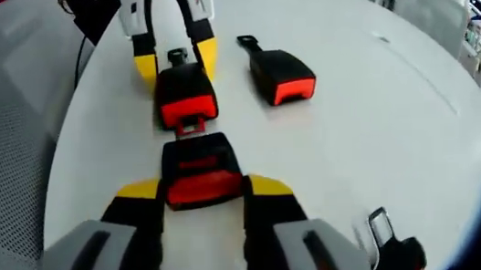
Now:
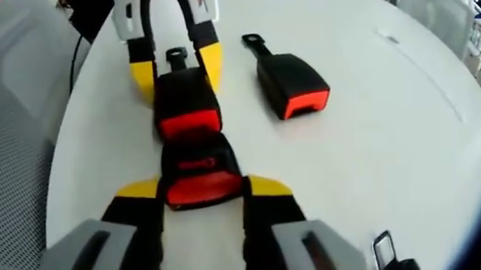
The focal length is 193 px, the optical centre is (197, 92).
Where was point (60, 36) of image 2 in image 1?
[66, 35]
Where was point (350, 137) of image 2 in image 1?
[340, 123]
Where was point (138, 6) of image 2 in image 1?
[142, 5]
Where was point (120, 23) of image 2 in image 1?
[125, 20]
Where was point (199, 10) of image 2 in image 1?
[196, 9]
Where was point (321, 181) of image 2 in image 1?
[312, 161]
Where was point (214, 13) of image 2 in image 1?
[210, 11]
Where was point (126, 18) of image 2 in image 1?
[131, 16]
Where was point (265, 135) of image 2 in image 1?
[256, 120]
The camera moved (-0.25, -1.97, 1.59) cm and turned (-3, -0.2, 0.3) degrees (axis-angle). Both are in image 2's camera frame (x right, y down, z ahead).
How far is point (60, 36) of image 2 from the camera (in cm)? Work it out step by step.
Same point in image 1: (66, 35)
Lens distortion: too large to triangulate
Depth ≈ 27.3 cm
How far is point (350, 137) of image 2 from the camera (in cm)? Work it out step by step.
Same point in image 1: (340, 123)
Lens distortion: too large to triangulate
Depth ≈ 13.0 cm
